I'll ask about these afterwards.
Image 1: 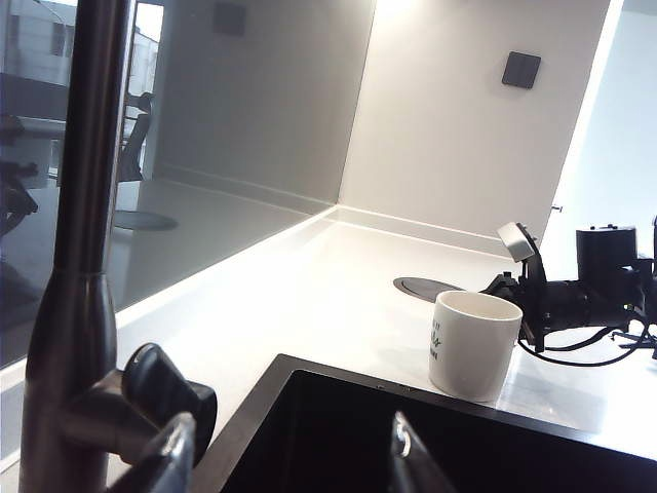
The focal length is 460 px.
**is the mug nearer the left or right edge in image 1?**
right

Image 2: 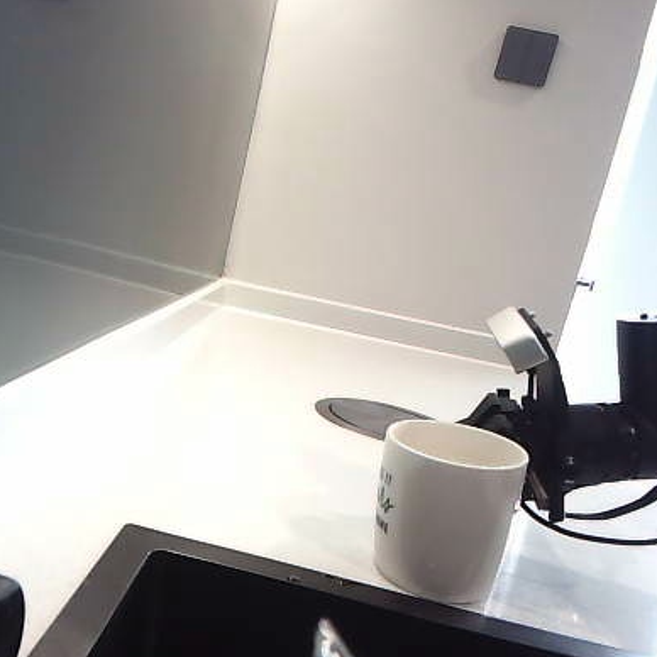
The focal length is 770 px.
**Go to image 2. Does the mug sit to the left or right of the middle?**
right

